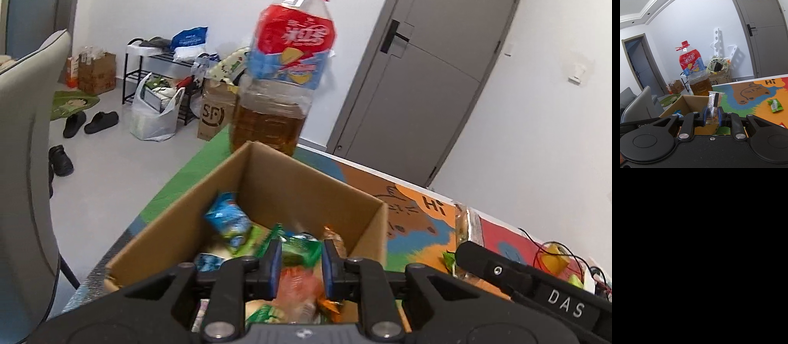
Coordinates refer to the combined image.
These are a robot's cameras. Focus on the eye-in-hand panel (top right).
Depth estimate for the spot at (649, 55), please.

Along the camera's viewing axis, the spot at (649, 55) is 2.403 meters out.

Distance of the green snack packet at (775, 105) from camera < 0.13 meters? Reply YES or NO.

NO

